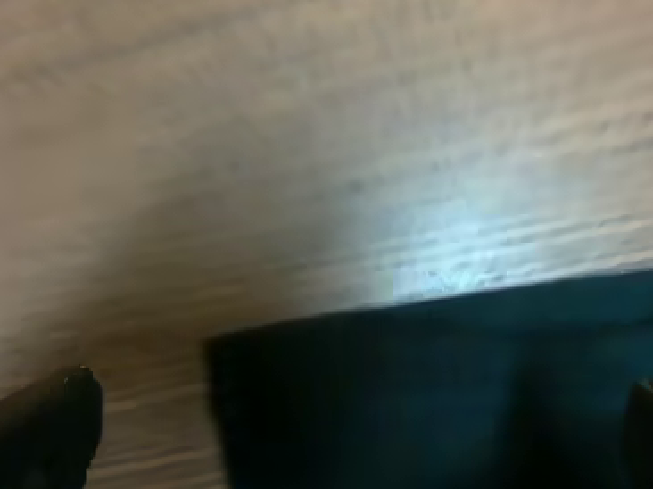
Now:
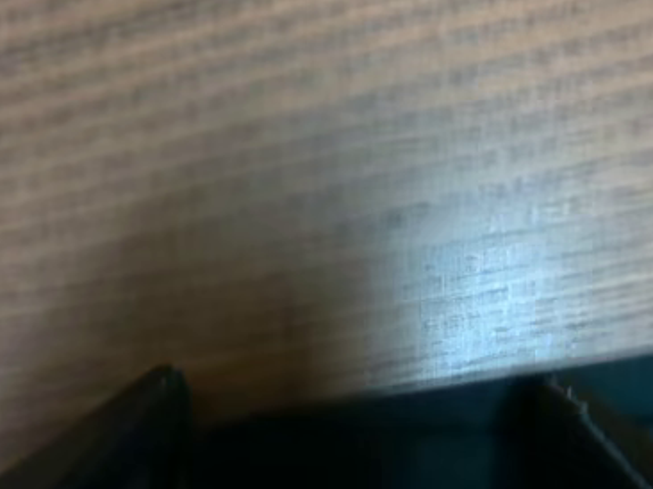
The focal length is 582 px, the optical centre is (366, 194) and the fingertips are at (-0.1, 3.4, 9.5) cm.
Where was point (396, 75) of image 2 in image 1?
[356, 80]
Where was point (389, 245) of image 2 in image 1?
[353, 206]
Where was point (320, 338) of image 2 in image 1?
[297, 277]
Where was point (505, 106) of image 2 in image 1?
[438, 103]
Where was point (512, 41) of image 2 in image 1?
[445, 52]
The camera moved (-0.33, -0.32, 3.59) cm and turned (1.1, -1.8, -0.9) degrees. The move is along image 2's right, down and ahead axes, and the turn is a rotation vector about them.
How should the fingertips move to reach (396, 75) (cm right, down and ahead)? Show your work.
Match in image 1: (356, 80)
Lens distortion: small
Without the rotation = (356, 80) rotated by (-1.1, 1.8, 0.9) degrees = (376, 92)
Disparity in x = 376 - 396 = -20 px
Pixels from centre = 376 - 366 = 10 px
Depth = (focal length * move right - pixels from centre * move ahead) / disparity = (582 * (-0.33) - 10 * 3.59) / (-20) = (-192.06 - 35.9) / (-20) = -227.96 / (-20) = 11.4 cm
Right of the camera = (x - centre x) * depth / focal length = (396 - 366) * 11.4 / 582 = 0.6 cm
Down from the camera = (y - centre y) * depth / focal length = (75 - 194) * 11.4 / 582 = -2.3 cm
Offset = (right, down, depth) - fingertips = (0.6, -2.3, 11.4) - (-0.1, 3.4, 9.5) = (0.7, -5.7, 1.9) cm
Between the fingers? no
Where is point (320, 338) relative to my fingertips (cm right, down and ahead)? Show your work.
Match in image 1: (297, 277)
Lens distortion: small
Without the rotation = (297, 277) rotated by (-1.1, 1.8, 0.9) degrees = (314, 287)
Disparity in y = 287 - 338 = -51 px
Pixels from centre = 287 - 194 = 93 px
Depth = (focal length * move down - pixels from centre * move ahead) / disparity = (582 * (-0.32) - 93 * 3.59) / (-51) = (-186.24 - 333.87) / (-51) = -520.11 / (-51) = 10.2 cm
Right of the camera = (x - centre x) * depth / focal length = (320 - 366) * 10.2 / 582 = -0.8 cm
Down from the camera = (y - centre y) * depth / focal length = (338 - 194) * 10.2 / 582 = 2.5 cm
Offset = (right, down, depth) - fingertips = (-0.8, 2.5, 10.2) - (-0.1, 3.4, 9.5) = (-0.7, -0.9, 0.7) cm
Between the fingers? maybe
